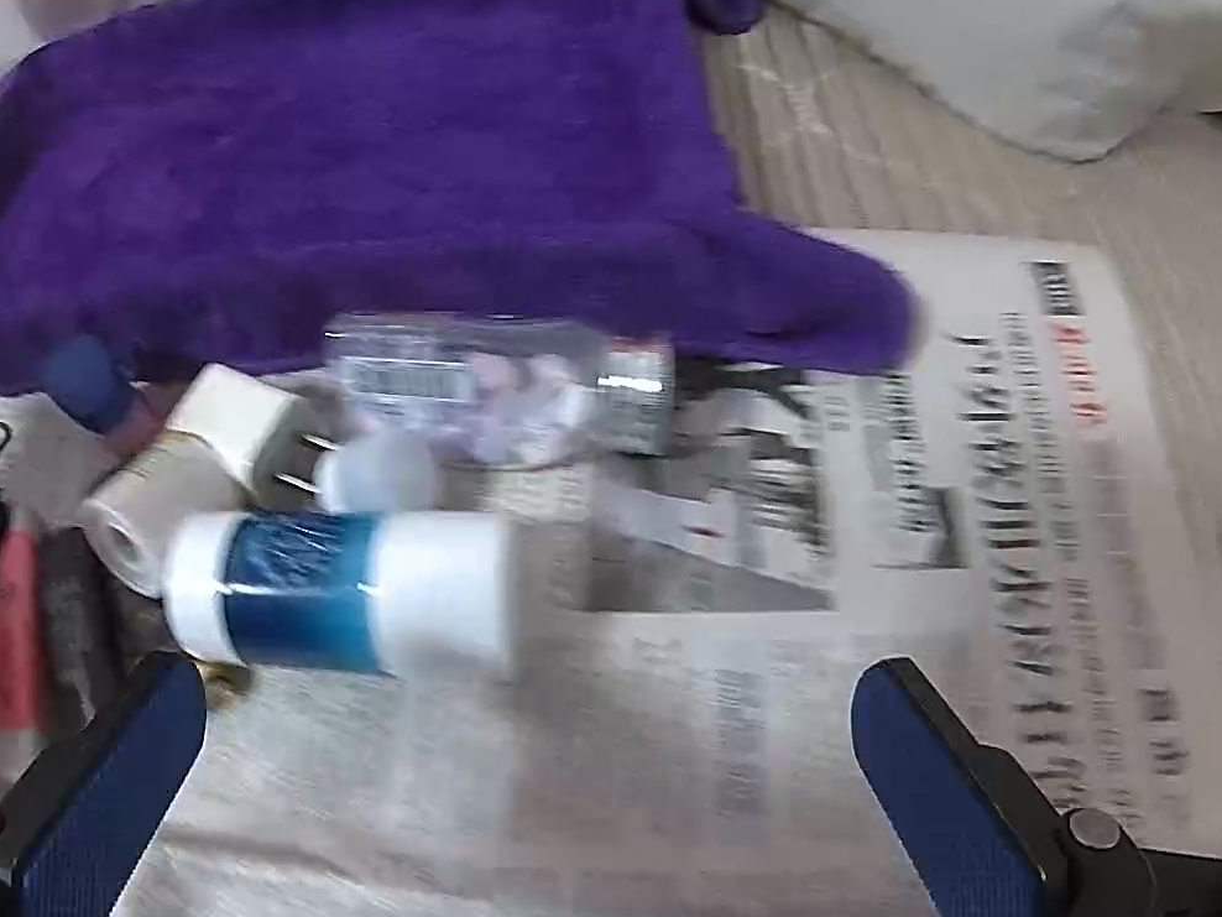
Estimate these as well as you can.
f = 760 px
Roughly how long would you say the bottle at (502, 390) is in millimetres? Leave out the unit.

77

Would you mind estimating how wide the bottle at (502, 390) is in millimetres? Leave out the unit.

36

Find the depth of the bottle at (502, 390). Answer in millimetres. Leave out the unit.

173

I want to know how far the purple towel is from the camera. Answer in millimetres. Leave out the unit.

258

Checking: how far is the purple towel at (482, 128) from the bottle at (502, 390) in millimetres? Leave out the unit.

133

